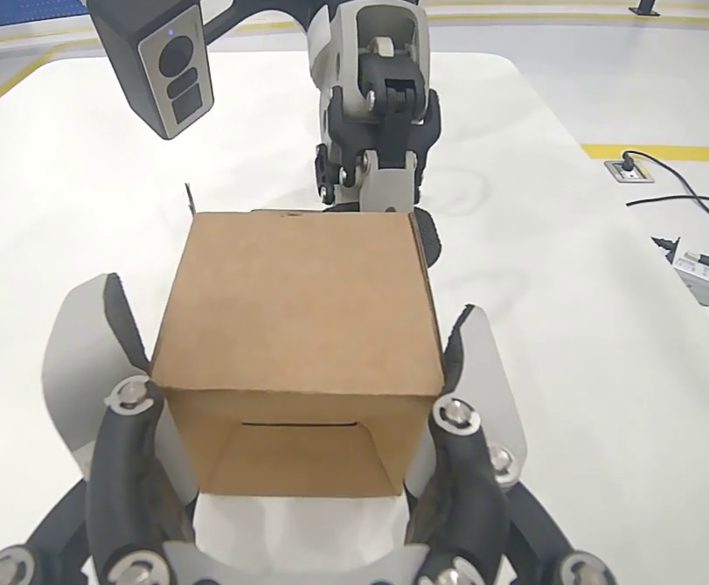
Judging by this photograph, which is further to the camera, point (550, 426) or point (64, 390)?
point (550, 426)

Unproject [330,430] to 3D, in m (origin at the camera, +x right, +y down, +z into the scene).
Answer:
(-0.007, 0.040, 0.121)

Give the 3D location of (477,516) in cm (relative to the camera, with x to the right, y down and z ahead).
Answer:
(2.1, 3.8, 7.2)

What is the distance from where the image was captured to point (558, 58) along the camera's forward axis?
2.18 metres

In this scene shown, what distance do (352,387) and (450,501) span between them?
40 millimetres

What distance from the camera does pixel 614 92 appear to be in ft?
6.23

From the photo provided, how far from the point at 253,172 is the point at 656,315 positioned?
0.923 ft

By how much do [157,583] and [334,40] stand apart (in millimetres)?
203

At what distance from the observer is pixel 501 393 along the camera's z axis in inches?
4.05

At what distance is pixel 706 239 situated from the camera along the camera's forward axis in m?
1.23

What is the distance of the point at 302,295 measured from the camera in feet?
0.43

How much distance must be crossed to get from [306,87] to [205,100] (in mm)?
276

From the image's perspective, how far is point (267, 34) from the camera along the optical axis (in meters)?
2.56

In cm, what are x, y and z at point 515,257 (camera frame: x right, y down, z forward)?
(10.0, -2.2, 27.6)

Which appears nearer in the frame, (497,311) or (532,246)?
(497,311)

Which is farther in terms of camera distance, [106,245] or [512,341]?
[106,245]

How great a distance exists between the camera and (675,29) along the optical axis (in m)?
2.51

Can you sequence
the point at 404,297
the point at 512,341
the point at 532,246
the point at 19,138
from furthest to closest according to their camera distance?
the point at 19,138
the point at 532,246
the point at 512,341
the point at 404,297

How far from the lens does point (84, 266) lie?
24.7cm

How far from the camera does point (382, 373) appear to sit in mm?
113

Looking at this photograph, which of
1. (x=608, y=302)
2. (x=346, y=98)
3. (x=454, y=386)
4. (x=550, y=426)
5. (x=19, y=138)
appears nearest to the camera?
(x=454, y=386)

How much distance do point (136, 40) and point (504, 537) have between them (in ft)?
0.60

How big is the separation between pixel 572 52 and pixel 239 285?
2671 mm
